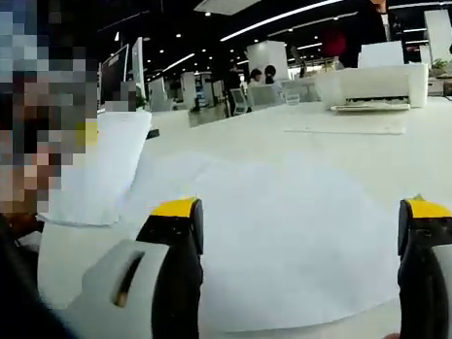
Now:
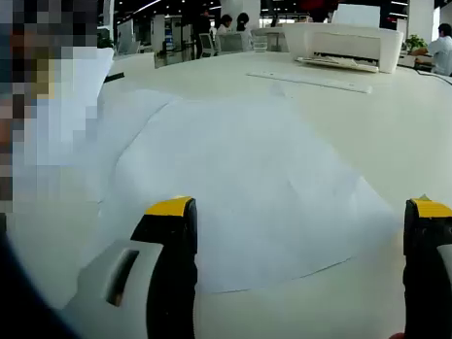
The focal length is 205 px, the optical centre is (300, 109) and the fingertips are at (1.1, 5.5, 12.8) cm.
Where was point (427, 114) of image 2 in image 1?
out of view
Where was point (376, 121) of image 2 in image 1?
[414, 162]
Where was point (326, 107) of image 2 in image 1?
[365, 156]
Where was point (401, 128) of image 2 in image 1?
[439, 164]
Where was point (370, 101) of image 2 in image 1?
[405, 140]
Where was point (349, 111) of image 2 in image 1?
[387, 156]
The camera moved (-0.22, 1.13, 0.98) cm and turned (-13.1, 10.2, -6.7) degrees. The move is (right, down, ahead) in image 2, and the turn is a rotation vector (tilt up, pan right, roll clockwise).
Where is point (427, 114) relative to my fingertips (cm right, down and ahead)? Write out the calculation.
Same point in image 1: out of view, so can't triangulate
Depth ≈ 29.3 cm
Right of the camera ≈ 21.1 cm
Down from the camera ≈ 0.7 cm
From the fingertips = (right, down, depth) − fingertips = (21.1, 0.7, 29.3) − (1.1, 5.5, 12.8) = (20.0, -4.8, 16.5) cm
Between the fingers? no
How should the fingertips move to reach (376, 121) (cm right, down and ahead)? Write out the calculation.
Same point in image 1: (414, 162)
Lens distortion: too large to triangulate
Depth ≈ 25.8 cm
Right of the camera ≈ 10.2 cm
Down from the camera ≈ 1.6 cm
From the fingertips = (right, down, depth) − fingertips = (10.2, 1.6, 25.8) − (1.1, 5.5, 12.8) = (9.1, -3.9, 13.0) cm
Between the fingers? no
